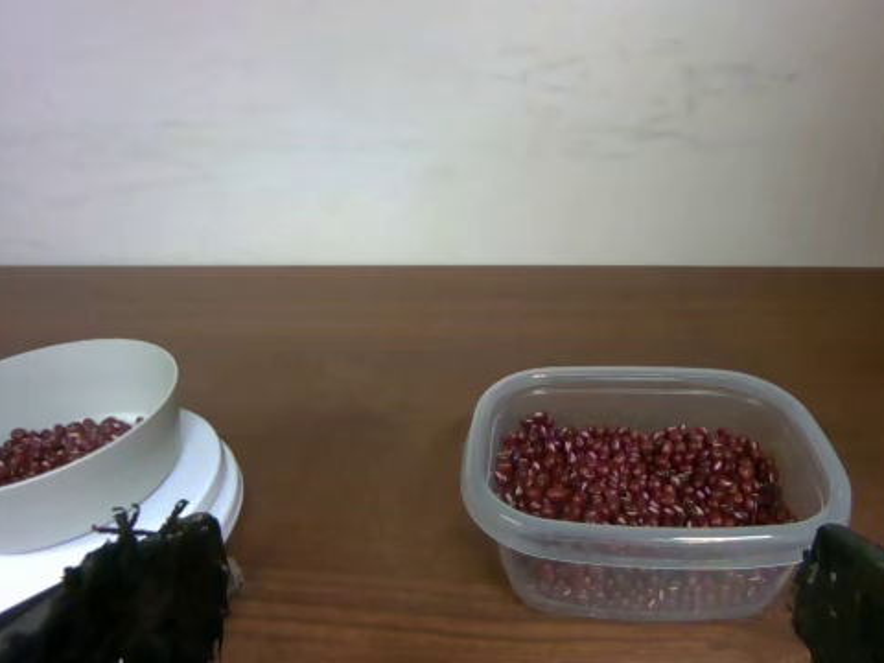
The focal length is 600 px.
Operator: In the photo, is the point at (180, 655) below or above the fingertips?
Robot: below
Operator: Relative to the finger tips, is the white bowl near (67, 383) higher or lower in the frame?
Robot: higher
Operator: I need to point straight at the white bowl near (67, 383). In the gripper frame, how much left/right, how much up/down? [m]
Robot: left 0.249 m, down 0.089 m
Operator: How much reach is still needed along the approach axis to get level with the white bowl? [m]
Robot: 0.208 m
